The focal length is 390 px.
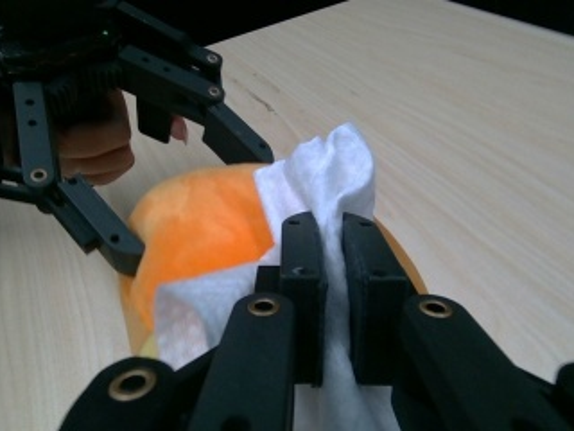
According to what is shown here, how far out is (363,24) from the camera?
20.18 inches

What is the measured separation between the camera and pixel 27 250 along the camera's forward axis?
277mm

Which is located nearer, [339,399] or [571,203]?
[339,399]

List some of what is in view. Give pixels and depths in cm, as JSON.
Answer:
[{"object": "white wipe", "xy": [329, 180], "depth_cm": 12.6}]

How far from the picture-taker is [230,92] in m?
0.414

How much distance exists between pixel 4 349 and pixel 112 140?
0.138 meters

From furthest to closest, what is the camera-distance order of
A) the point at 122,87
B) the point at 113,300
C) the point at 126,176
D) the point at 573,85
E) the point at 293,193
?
1. the point at 573,85
2. the point at 126,176
3. the point at 113,300
4. the point at 122,87
5. the point at 293,193

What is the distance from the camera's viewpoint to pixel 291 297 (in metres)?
0.075

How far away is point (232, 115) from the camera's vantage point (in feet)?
0.600

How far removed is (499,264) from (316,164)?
0.160m

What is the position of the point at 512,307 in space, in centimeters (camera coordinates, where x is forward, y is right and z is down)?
(21.1, 12.3, 5.0)

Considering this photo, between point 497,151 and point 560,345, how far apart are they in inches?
6.37

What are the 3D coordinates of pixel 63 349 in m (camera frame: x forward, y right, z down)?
(0.220, -0.127, 0.076)

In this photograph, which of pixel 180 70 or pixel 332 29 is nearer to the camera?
pixel 180 70

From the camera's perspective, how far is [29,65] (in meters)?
0.157

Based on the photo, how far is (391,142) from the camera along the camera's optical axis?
1.071 ft

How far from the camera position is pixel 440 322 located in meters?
0.064
